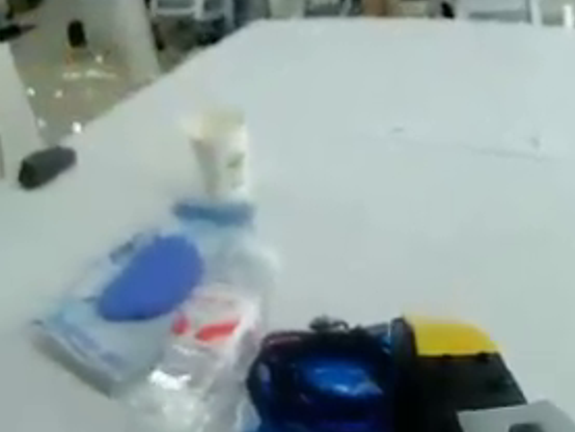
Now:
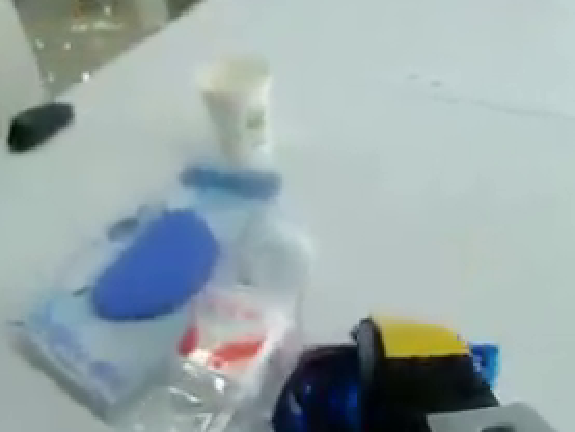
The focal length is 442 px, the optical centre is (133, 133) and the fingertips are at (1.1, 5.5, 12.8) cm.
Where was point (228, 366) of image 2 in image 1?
[210, 341]
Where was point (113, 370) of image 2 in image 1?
[117, 357]
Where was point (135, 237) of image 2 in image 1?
[132, 258]
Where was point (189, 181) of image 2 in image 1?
[179, 213]
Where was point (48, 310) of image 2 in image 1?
[61, 313]
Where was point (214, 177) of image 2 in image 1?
[200, 210]
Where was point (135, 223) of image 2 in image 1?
[132, 247]
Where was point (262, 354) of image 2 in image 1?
[237, 333]
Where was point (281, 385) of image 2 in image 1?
[254, 356]
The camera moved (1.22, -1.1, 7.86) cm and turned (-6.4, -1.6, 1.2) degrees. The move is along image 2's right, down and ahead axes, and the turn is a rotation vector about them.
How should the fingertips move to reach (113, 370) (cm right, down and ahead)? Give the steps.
Same point in image 1: (117, 357)
Lens distortion: significant, but it mostly cancels in the depth
With the camera's turn undone = (117, 357) rotated by (6.4, 1.6, -1.2) degrees = (134, 298)
Disparity in y = 298 - 370 = -72 px
Pixels from centre = 298 - 133 = 165 px
Depth = (focal length · move down - pixels from centre · move ahead) / disparity = (442 · (-1.1) - 165 · 7.86) / (-72) = (-486.2 - 1296.9) / (-72) = -1783.1 / (-72) = 24.8 cm
Right of the camera ≈ -1.3 cm
Down from the camera ≈ 14.8 cm
From the fingertips = (right, down, depth) - fingertips = (-1.3, 14.8, 24.8) - (1.1, 5.5, 12.8) = (-2.4, 9.3, 12.0) cm
Would closing now pinch that exact spot? no
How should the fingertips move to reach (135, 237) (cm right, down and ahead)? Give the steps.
Same point in image 1: (132, 258)
Lens distortion: small
With the camera's turn undone = (132, 258) rotated by (6.4, 1.6, -1.2) degrees = (146, 206)
Disparity in y = 206 - 237 = -31 px
Pixels from centre = 206 - 133 = 73 px
Depth = (focal length · move down - pixels from centre · move ahead) / disparity = (442 · (-1.1) - 73 · 7.86) / (-31) = (-486.2 - 573.78) / (-31) = -1059.98 / (-31) = 34.2 cm
Right of the camera ≈ 0.2 cm
Down from the camera ≈ 8.3 cm
From the fingertips = (right, down, depth) - fingertips = (0.2, 8.3, 34.2) - (1.1, 5.5, 12.8) = (-0.9, 2.8, 21.4) cm
Would closing now pinch that exact spot? no
